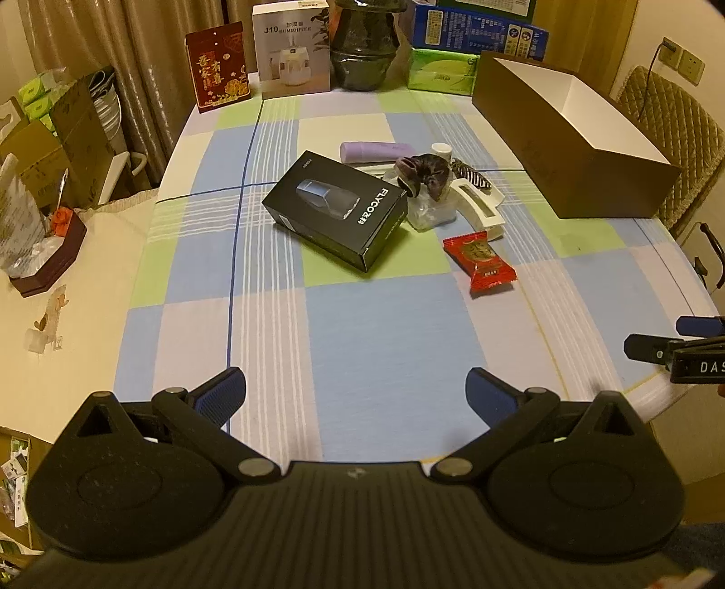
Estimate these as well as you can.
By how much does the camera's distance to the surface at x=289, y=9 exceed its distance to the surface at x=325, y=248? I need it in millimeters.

about 77mm

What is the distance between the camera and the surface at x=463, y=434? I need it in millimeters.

about 237mm

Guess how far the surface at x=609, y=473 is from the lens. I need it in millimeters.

about 47mm

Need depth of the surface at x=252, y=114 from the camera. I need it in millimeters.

about 520mm

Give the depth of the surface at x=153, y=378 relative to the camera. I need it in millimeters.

about 255mm

